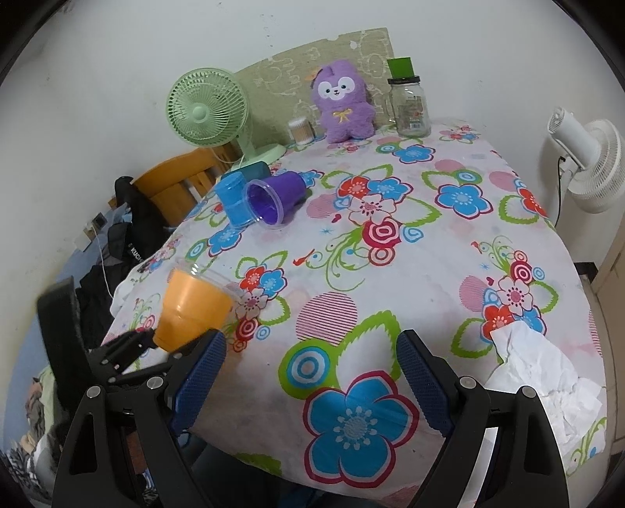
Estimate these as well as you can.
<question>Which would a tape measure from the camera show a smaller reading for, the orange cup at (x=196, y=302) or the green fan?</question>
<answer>the orange cup</answer>
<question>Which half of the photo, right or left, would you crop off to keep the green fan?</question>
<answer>right</answer>
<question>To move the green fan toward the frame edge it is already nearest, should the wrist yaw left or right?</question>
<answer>right</answer>
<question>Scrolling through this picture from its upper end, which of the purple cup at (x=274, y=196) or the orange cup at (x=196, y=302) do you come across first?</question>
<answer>the purple cup</answer>
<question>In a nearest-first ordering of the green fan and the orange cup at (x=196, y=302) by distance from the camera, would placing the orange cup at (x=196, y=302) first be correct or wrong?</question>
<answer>correct</answer>
